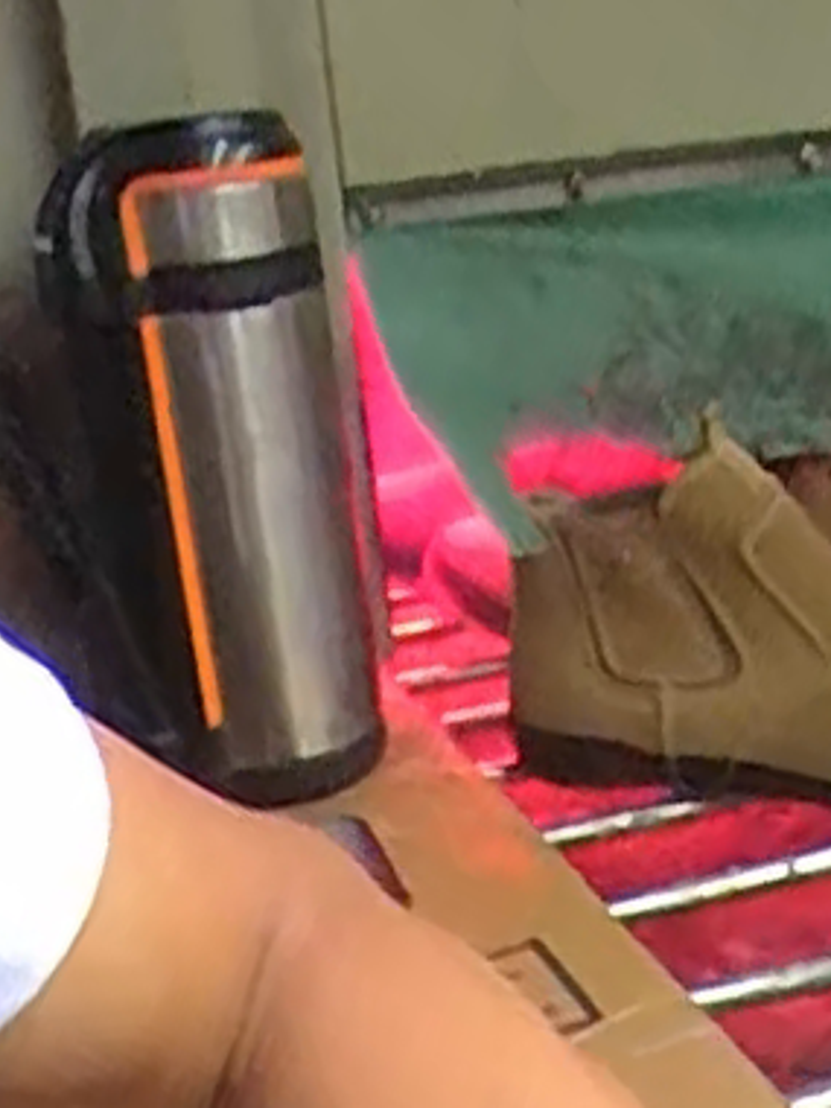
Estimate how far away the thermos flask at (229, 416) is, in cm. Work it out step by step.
Edge pixels: (163, 120), (256, 805)
Physical span ~ 27.8 cm
Span in the image = sqrt((256 - 163)**2 + (805 - 120)**2) = 691 px
Focal length ~ 1700 px
Depth = focal length * physical span / span in the image = 1700 * 27.8 / 691 = 68.4 cm
